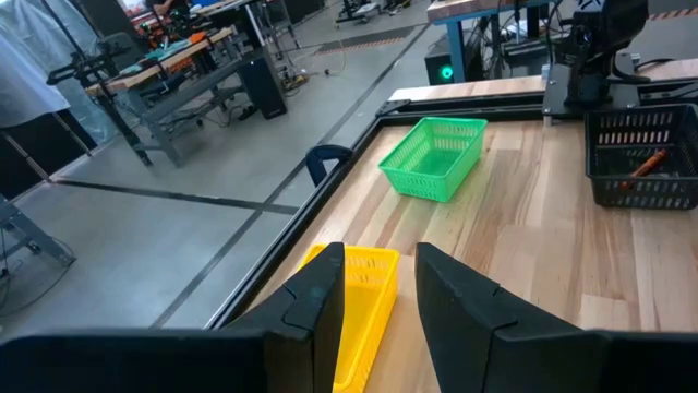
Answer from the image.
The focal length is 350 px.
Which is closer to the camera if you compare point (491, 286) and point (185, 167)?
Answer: point (491, 286)
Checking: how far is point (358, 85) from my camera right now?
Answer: about 3.61 meters
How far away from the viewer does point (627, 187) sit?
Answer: about 0.38 meters
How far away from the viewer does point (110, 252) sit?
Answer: about 2.47 meters
